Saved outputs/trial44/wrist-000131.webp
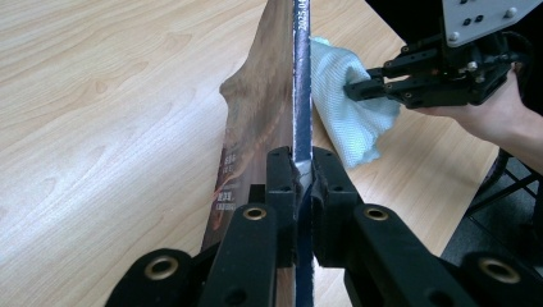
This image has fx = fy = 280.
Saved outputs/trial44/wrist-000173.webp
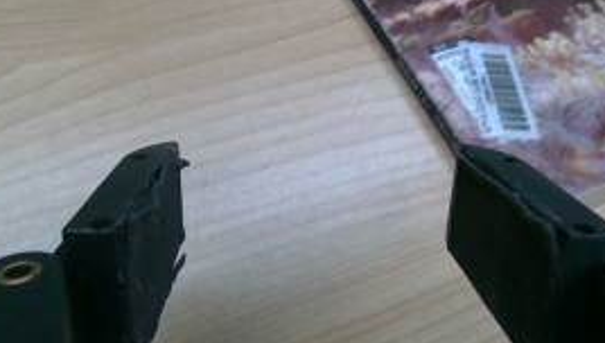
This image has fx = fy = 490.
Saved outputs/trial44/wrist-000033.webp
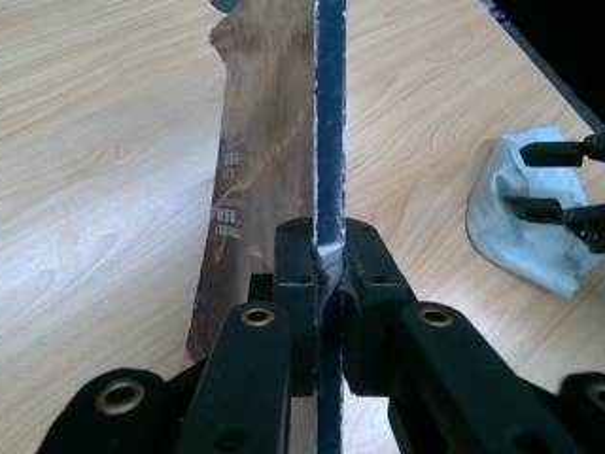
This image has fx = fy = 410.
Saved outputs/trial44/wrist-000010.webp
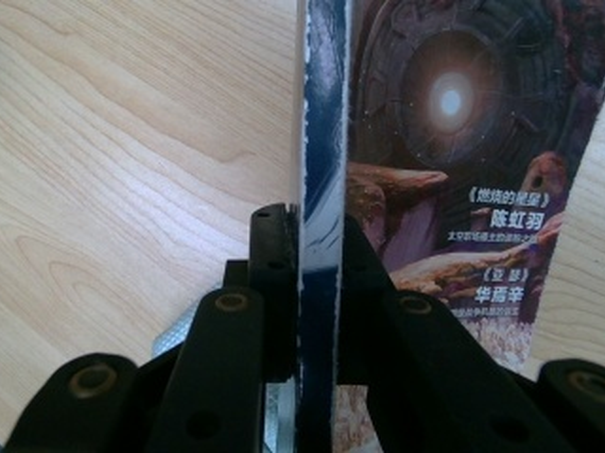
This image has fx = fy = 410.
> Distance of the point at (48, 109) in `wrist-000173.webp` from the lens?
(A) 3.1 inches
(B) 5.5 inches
(B)
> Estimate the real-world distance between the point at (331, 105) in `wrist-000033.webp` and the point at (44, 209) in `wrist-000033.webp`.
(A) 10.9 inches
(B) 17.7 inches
(A)
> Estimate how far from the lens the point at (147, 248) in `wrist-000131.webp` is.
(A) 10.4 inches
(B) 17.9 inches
(A)
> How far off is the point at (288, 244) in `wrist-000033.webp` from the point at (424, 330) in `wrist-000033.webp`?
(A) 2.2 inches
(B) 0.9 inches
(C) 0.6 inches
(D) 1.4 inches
(D)
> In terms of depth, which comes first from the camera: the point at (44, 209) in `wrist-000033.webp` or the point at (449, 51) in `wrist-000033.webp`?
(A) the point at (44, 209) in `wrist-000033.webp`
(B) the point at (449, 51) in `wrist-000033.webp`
(A)
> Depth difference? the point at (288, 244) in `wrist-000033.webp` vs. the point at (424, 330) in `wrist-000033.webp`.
0.9 inches.
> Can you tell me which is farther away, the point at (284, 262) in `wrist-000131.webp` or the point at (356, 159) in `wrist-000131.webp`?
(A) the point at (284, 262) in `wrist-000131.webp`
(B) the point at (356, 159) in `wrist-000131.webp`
(B)
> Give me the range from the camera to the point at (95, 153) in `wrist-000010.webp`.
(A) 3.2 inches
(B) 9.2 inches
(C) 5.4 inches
(B)
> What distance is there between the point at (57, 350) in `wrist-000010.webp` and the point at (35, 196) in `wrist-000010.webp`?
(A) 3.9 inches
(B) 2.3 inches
(A)
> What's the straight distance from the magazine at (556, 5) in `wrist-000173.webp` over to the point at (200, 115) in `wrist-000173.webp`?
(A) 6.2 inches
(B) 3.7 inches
(A)
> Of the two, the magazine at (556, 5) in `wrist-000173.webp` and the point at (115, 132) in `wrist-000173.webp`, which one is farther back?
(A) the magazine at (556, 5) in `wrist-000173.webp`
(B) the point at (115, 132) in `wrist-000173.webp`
(A)
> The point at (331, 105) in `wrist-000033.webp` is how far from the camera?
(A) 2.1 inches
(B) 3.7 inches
(B)
